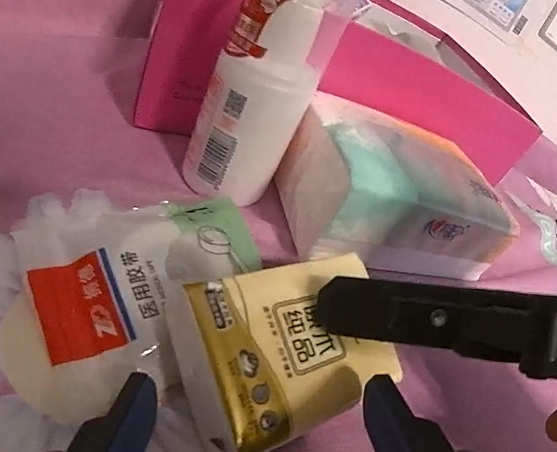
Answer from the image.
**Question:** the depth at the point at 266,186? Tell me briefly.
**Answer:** Seen from the camera, the point at 266,186 lies at a depth of 0.200m.

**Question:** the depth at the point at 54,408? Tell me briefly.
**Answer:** Seen from the camera, the point at 54,408 lies at a depth of 0.098m.

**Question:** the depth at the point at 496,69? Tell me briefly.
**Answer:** Seen from the camera, the point at 496,69 lies at a depth of 0.444m.

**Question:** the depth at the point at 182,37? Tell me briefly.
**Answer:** Seen from the camera, the point at 182,37 lies at a depth of 0.177m.

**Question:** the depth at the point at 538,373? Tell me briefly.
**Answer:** Seen from the camera, the point at 538,373 lies at a depth of 0.069m.

